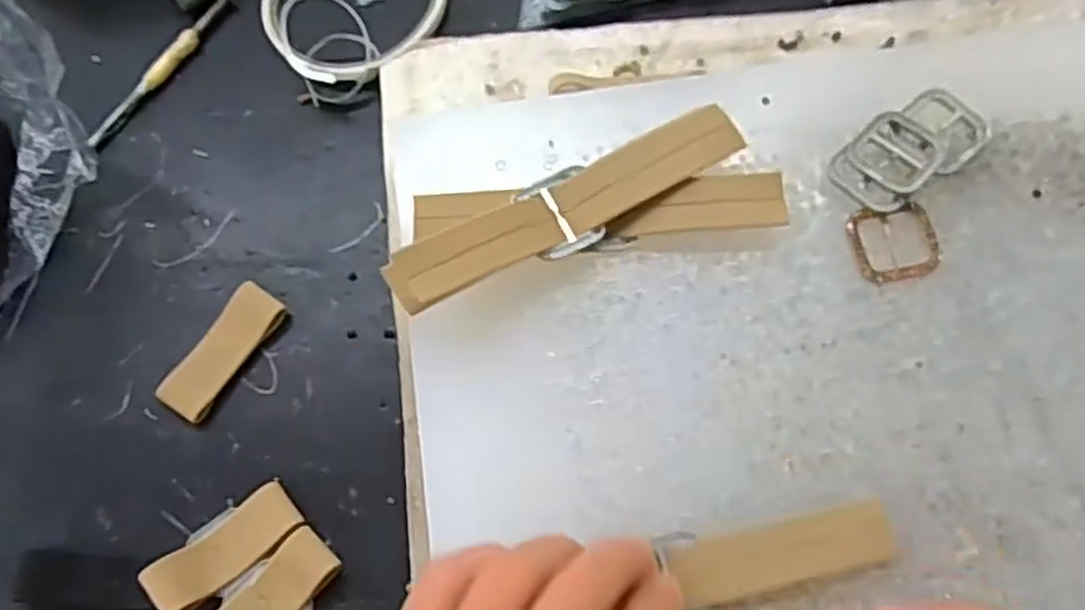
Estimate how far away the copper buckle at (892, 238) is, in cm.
27.5
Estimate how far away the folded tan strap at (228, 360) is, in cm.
32.9
